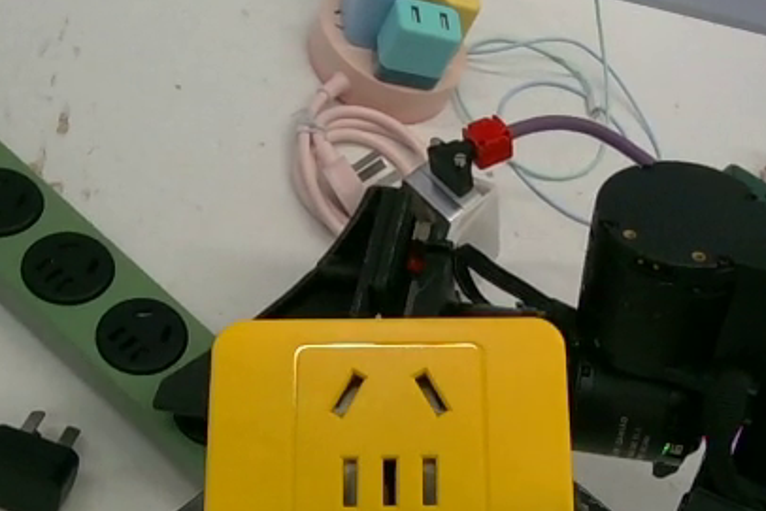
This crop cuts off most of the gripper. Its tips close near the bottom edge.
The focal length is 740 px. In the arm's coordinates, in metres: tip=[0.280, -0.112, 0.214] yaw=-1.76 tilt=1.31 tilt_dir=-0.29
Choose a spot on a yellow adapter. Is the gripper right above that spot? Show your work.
Yellow adapter: at (389, 493)
Going straight down, the gripper lands at: (401, 487)
Gap right in the picture ≈ -0.012 m
Gap up in the picture ≈ -0.010 m
Picture right, in the arm's axes = (cos(yaw), sin(yaw)) = (cos(-1.76), sin(-1.76)) = (-0.188, -0.982)
Picture up, in the arm's axes = (-sin(yaw), cos(yaw)) = (0.982, -0.188)
Move = gap right · picture right + gap up · picture up = -0.012 · (-0.188, -0.982) + (-0.010) · (0.982, -0.188) = (-0.008, 0.014) m
Target = tip + move = (0.280, -0.112) + (-0.008, 0.014) = (0.272, -0.098) m
Length of the move = √((-0.008)² + 0.014²) = 0.016 m
Lined up (within 0.02 m)? 0.016 < 0.02, so yes
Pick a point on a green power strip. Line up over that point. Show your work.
Green power strip: at (72, 285)
Going straight down, the gripper lands at: (401, 487)
Gap right in the picture ≈ -0.093 m
Gap up in the picture ≈ 0.129 m
Picture right, in the arm's axes = (cos(yaw), sin(yaw)) = (cos(-1.76), sin(-1.76)) = (-0.188, -0.982)
Picture up, in the arm's axes = (-sin(yaw), cos(yaw)) = (0.982, -0.188)
Move = gap right · picture right + gap up · picture up = -0.093 · (-0.188, -0.982) + 0.129 · (0.982, -0.188) = (0.144, 0.067) m
Target = tip + move = (0.280, -0.112) + (0.144, 0.067) = (0.424, -0.045) m
Length of the move = √(0.144² + 0.067²) = 0.159 m
Lined up before the move (within 0.02 m)? 0.159 ≥ 0.02, so no
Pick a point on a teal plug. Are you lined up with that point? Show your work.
Teal plug: at (419, 40)
Going straight down, the gripper lands at: (401, 487)
Gap right in the picture ≈ 0.053 m
Gap up in the picture ≈ 0.307 m
Picture right, in the arm's axes = (cos(yaw), sin(yaw)) = (cos(-1.76), sin(-1.76)) = (-0.188, -0.982)
Picture up, in the arm's axes = (-sin(yaw), cos(yaw)) = (0.982, -0.188)
Move = gap right · picture right + gap up · picture up = 0.053 · (-0.188, -0.982) + 0.307 · (0.982, -0.188) = (0.292, -0.110) m
Target = tip + move = (0.280, -0.112) + (0.292, -0.110) = (0.572, -0.222) m
Length of the move = √(0.292² + (-0.110)²) = 0.312 m
Lined up (within 0.02 m)? 0.312 ≥ 0.02, so no
